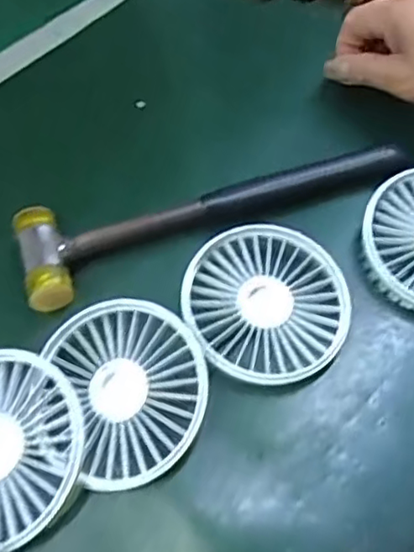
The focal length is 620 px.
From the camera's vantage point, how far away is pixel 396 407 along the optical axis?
32.2cm

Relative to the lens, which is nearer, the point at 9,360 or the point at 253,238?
the point at 9,360

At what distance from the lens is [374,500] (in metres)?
0.304

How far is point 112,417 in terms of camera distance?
1.018 feet

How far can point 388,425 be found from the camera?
0.319m

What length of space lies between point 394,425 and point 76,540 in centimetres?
15.9

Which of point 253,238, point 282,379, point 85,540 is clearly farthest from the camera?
point 253,238

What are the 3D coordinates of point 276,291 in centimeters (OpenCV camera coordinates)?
(3.8, 0.8, 34.3)

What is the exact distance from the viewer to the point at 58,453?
30.0 centimetres

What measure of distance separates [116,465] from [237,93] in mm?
285

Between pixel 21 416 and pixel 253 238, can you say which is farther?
pixel 253 238

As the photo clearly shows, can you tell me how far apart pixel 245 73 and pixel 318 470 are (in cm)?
28.9

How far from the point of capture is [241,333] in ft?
1.097

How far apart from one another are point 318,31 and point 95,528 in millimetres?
360

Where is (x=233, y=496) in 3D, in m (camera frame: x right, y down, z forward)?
(0.012, 0.101, 0.301)

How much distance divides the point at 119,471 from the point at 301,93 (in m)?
0.284

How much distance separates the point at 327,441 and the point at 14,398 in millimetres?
156

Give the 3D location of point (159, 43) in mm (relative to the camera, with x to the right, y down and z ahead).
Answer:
(-36, -180, 464)

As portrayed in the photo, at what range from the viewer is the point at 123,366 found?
319 mm

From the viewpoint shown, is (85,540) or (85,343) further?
(85,343)

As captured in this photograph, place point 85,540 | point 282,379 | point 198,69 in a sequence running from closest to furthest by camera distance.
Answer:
point 85,540 → point 282,379 → point 198,69

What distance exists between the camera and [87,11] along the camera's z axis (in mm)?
457

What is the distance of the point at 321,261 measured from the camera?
0.353 metres
